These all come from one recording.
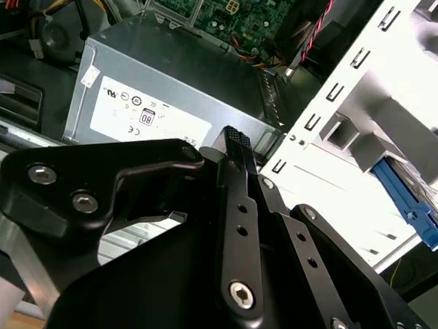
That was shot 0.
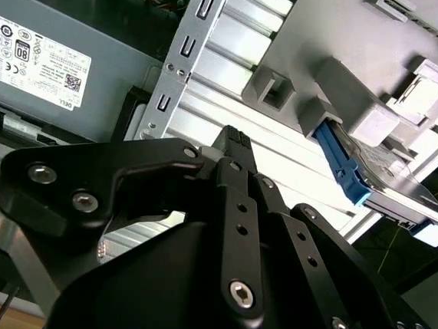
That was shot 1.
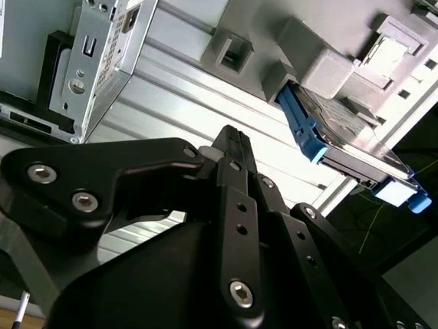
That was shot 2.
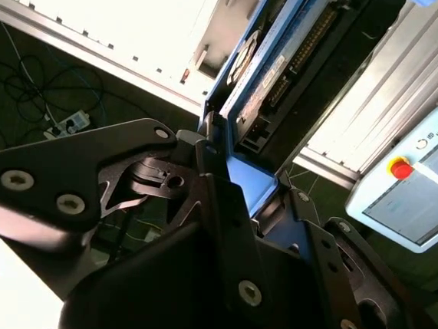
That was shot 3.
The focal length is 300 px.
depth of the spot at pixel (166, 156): 109 mm
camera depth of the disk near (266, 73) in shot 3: 141 mm
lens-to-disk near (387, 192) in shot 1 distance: 244 mm
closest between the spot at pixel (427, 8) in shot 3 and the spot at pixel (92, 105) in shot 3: the spot at pixel (427, 8) in shot 3
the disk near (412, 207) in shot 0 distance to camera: 289 mm
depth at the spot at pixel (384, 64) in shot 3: 470 mm
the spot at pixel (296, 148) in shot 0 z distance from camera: 201 mm
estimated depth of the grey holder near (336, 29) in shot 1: 316 mm
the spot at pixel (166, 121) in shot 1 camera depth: 196 mm
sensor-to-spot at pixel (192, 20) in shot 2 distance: 319 mm
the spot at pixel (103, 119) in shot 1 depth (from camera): 212 mm
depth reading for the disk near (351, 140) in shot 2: 246 mm
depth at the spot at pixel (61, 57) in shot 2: 173 mm
